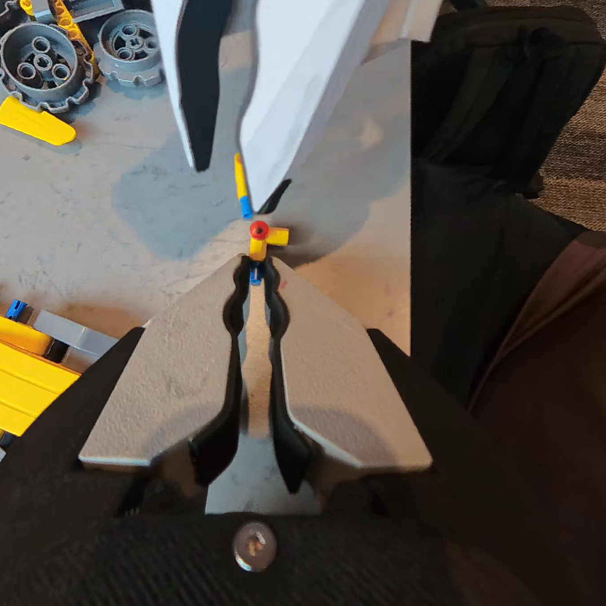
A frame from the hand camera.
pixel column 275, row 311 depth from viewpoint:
4.3 in
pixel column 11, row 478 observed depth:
2.2 in
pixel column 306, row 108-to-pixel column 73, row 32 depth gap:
2.9 in
